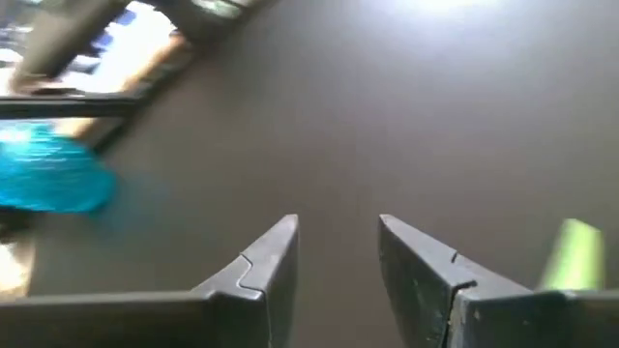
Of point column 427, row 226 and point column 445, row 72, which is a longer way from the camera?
Point column 445, row 72 is the more distant one.
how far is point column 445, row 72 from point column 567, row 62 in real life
The distance is about 6.9 cm.
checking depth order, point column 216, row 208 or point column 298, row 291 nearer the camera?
Point column 298, row 291 is closer to the camera.
